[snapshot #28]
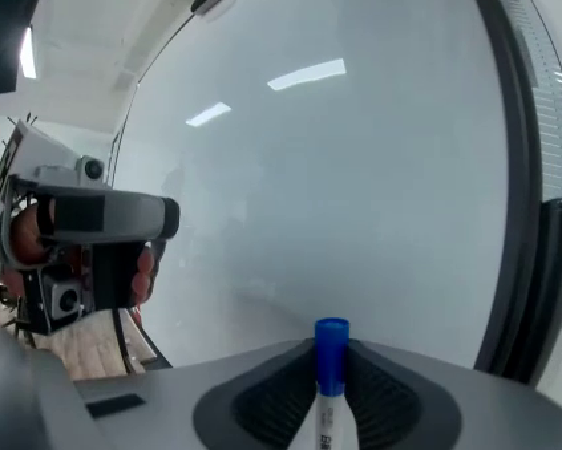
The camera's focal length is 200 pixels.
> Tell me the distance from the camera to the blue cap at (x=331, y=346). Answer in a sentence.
The depth is 3.6 in.
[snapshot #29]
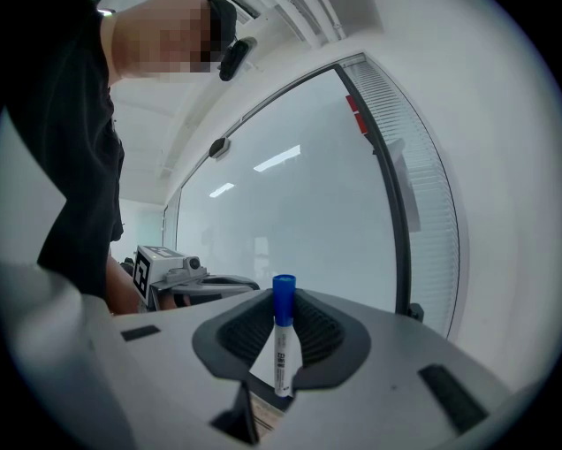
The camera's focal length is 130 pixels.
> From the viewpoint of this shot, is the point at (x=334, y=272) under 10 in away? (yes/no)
yes
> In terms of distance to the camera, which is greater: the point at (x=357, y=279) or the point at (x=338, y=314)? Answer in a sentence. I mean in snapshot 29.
It's the point at (x=357, y=279).
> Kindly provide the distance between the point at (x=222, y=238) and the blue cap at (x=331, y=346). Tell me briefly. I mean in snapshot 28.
Close to 6.5 in.
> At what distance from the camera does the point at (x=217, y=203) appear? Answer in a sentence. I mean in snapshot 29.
It's roughly 18.3 in from the lens.
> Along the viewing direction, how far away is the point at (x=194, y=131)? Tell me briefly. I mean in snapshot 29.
84.1 in.
